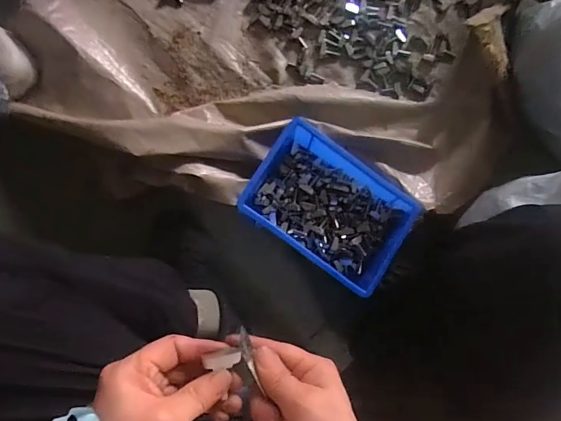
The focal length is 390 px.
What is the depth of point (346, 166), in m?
0.600
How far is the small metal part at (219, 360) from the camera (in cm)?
27.7
